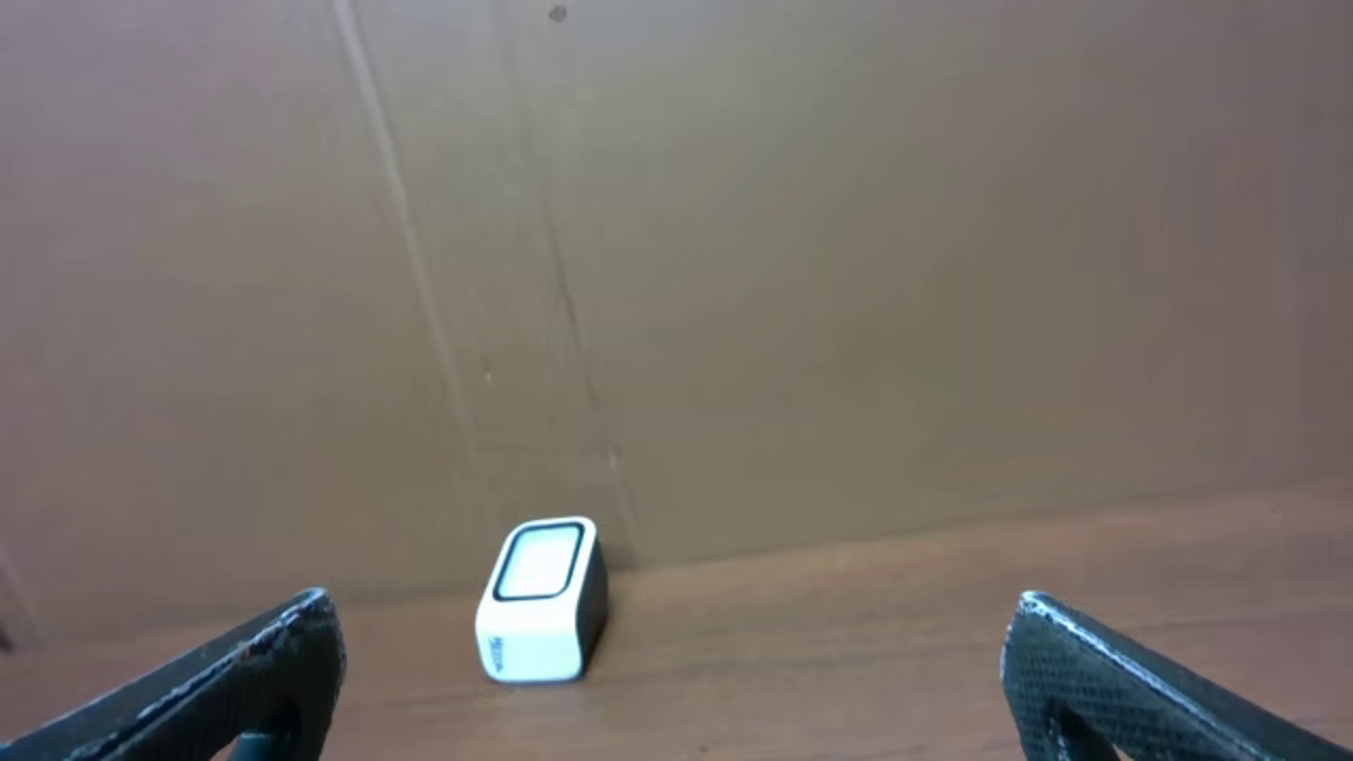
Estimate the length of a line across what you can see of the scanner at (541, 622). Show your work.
Actual span ~ 13.9 cm
Edges: (541, 521), (541, 683)
Span in the image = 683 - 521 = 162 px
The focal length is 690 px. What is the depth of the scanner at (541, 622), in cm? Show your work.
Distance = focal length * actual span / span in the image = 690 * 13.9 / 162 = 59.2 cm
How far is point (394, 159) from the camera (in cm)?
63.6
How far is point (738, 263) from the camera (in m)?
0.615
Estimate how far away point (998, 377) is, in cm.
60.6
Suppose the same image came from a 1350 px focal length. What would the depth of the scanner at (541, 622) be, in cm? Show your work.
Distance = focal length * actual span / span in the image = 1350 * 13.9 / 162 = 115.8 cm
